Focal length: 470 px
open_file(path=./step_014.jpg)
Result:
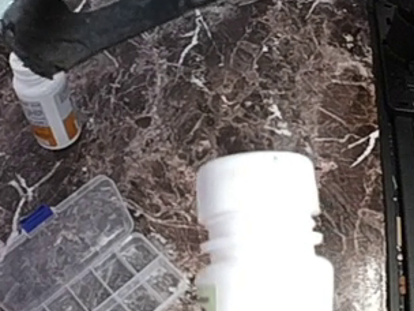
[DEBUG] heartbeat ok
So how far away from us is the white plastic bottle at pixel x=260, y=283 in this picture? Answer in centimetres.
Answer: 8.2 cm.
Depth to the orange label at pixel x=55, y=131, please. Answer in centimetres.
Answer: 43.0 cm.
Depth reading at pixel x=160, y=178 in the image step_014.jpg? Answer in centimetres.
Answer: 43.5 cm.
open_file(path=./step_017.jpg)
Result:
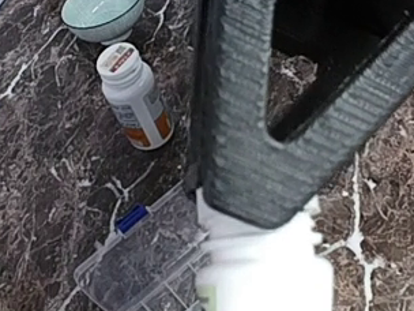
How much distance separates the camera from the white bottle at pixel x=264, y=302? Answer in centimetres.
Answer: 8.1 cm.
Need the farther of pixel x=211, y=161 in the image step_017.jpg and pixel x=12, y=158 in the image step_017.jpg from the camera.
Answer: Pixel x=12, y=158 in the image step_017.jpg.
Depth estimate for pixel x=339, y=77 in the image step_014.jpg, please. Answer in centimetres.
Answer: 50.7 cm.
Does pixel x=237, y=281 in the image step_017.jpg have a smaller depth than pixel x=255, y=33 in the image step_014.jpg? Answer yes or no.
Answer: Yes.
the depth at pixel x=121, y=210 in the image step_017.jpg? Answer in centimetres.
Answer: 44.1 cm.
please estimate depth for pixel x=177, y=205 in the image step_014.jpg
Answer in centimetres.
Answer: 41.8 cm.
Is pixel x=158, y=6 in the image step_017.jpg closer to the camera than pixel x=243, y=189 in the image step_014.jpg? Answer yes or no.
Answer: No.
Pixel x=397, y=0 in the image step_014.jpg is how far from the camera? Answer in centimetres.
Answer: 43.2 cm.
